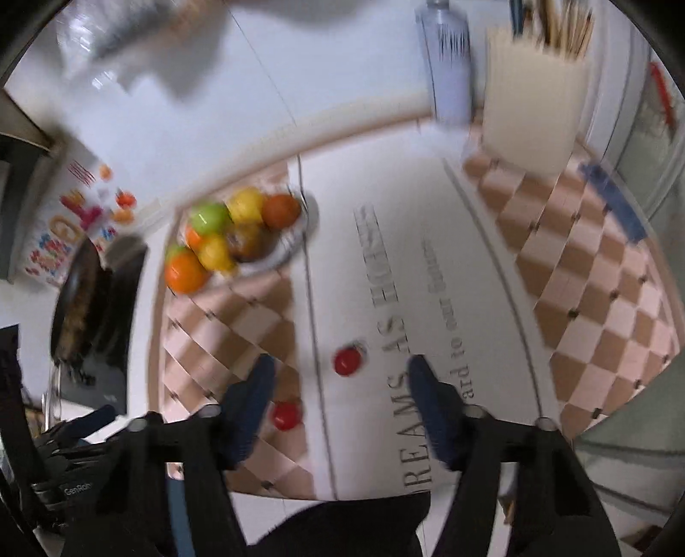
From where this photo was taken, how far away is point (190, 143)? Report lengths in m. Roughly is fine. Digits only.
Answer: 0.39
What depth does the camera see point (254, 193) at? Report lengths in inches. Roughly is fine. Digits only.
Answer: 14
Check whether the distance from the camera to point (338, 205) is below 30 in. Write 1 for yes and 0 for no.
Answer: 1
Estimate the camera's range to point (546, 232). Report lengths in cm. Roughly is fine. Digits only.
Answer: 25
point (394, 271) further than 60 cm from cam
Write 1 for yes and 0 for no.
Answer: 0
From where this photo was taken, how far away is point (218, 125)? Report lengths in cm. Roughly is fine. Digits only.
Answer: 38
